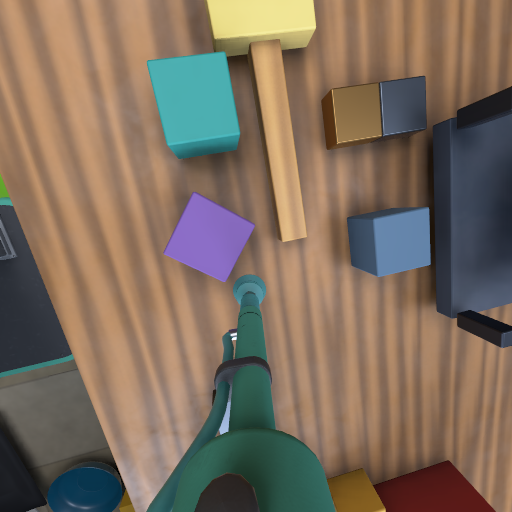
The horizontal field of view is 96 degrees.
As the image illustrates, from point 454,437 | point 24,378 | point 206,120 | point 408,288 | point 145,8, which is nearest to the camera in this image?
point 206,120

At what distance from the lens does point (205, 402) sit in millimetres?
285

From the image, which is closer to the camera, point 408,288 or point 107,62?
point 107,62

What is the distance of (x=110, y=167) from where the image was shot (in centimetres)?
22.3

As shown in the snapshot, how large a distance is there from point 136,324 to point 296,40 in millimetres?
324

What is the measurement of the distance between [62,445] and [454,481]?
1541 mm

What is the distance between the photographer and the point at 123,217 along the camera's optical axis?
23.3 centimetres

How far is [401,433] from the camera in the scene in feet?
1.12

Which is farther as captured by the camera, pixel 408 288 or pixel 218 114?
pixel 408 288

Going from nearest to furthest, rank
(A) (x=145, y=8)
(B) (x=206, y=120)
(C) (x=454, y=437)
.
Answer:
(B) (x=206, y=120), (A) (x=145, y=8), (C) (x=454, y=437)

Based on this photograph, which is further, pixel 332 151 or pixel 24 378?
pixel 24 378

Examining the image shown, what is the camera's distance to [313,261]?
271 mm

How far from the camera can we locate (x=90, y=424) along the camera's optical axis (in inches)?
43.23

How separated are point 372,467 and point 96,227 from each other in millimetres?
494

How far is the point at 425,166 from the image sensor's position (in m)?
0.27

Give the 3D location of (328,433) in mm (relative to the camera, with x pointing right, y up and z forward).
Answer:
(101, -248, 322)

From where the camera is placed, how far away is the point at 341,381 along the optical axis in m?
0.31

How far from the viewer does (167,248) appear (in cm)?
19.6

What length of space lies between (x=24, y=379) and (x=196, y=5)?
1476 millimetres

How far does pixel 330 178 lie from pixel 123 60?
227 millimetres

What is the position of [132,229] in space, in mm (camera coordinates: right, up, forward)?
(-127, 27, 236)

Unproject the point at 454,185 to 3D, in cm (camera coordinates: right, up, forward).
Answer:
(20.7, 7.4, 24.0)

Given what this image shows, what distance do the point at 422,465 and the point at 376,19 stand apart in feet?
1.96
